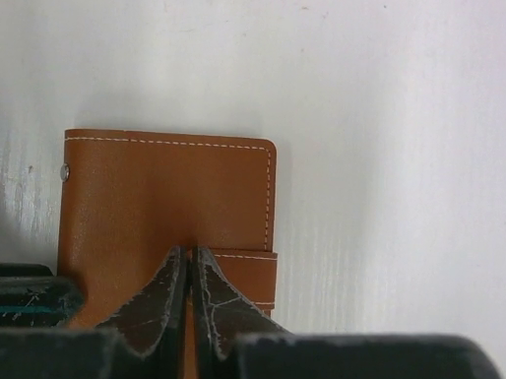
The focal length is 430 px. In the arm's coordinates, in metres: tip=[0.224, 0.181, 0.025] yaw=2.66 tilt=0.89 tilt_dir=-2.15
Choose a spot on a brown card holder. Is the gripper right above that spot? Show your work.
Brown card holder: at (166, 195)
Going straight down, the gripper lands at: (182, 248)
Gap right in the picture: about -0.007 m
Gap up in the picture: about 0.020 m
Picture right, in the arm's axes = (cos(yaw), sin(yaw)) = (cos(2.66), sin(2.66)) = (-0.886, 0.463)
Picture up, in the arm's axes = (-sin(yaw), cos(yaw)) = (-0.463, -0.886)
Move = gap right * picture right + gap up * picture up = -0.007 * (-0.886, 0.463) + 0.020 * (-0.463, -0.886) = (-0.003, -0.021) m
Target = tip + move = (0.224, 0.181) + (-0.003, -0.021) = (0.221, 0.160) m
Length of the move = sqrt((-0.003)^2 + (-0.021)^2) = 0.021 m
Lined up (within 0.02 m)? 0.021 >= 0.02, so no
